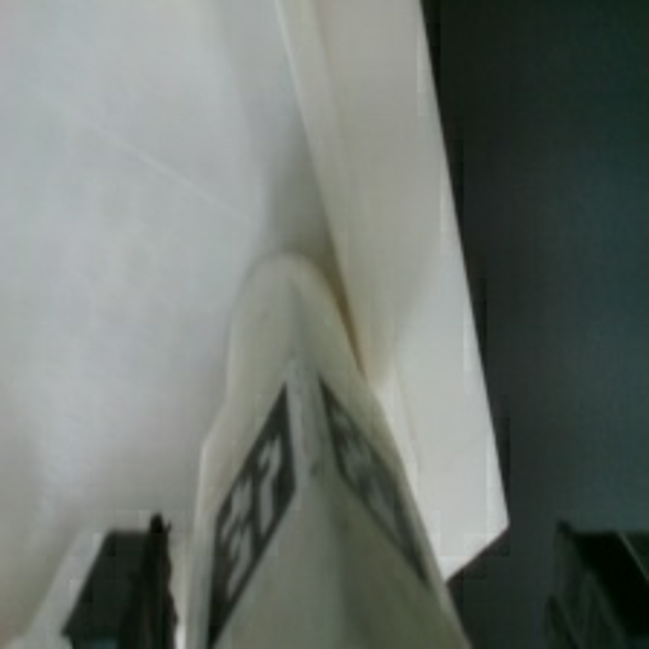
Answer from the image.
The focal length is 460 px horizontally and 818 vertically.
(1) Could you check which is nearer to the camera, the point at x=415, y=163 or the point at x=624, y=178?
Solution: the point at x=415, y=163
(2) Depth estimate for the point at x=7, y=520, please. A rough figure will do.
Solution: about 134mm
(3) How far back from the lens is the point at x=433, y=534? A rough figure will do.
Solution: about 128mm
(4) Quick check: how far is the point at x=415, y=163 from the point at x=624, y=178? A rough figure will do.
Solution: about 86mm
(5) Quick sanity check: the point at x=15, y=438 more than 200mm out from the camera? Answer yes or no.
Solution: no
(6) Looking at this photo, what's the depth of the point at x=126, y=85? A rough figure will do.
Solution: about 117mm
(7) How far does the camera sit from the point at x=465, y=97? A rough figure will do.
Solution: about 134mm
